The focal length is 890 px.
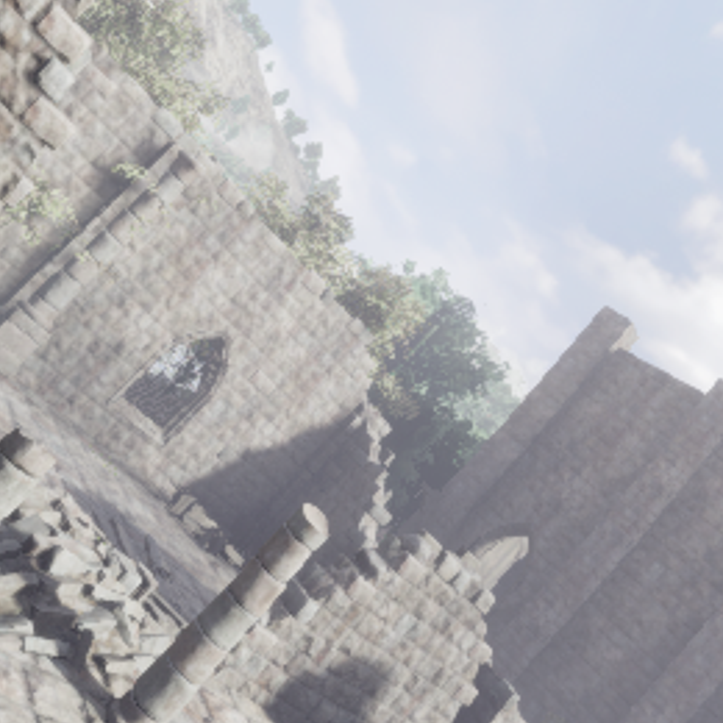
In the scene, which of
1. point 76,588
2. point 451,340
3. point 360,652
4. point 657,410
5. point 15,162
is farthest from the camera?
point 451,340

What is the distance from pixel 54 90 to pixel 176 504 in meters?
13.9

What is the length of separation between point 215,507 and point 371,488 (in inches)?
177

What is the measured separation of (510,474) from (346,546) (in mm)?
9740

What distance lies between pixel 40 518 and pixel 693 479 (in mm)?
22502

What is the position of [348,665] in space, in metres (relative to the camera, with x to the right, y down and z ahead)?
(-0.22, 5.35, 16.13)

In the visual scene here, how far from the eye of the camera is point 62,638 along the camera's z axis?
11.2m

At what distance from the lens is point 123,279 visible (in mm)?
21517

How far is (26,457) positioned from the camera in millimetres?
8591

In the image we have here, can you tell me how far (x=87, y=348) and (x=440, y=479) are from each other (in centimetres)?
1753

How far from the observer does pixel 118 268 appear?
2099cm

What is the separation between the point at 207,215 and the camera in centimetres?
2190

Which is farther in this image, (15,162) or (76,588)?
(76,588)

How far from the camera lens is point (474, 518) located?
31.3 meters

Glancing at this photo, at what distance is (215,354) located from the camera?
2372 centimetres

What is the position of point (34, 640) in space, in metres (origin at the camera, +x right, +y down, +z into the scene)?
(-3.80, 3.21, 10.56)

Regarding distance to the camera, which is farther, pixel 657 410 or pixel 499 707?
pixel 657 410

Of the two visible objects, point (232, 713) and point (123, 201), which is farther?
point (123, 201)

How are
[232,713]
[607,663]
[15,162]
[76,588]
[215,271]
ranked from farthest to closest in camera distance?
[607,663] > [215,271] > [232,713] > [76,588] > [15,162]

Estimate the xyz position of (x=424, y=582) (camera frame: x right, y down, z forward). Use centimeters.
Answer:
(112, 393, 1627)

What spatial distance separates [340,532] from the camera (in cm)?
2406

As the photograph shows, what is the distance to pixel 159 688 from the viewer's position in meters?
10.6

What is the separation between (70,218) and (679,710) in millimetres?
21121
